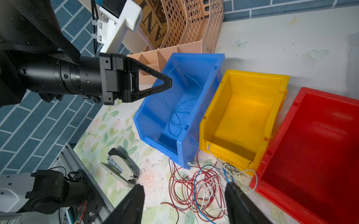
### How far is the spot at [152, 115] from the yellow bin @ [256, 74]?
(A) 123 mm
(B) 257 mm
(B) 257 mm

### the depth at the yellow bin @ [256, 74]?
(A) 259 mm
(B) 156 mm
(A) 259 mm

### How far does the spot at [96, 154] sit from the spot at [327, 96]?
(A) 140 mm
(B) 299 mm
(C) 639 mm
(C) 639 mm

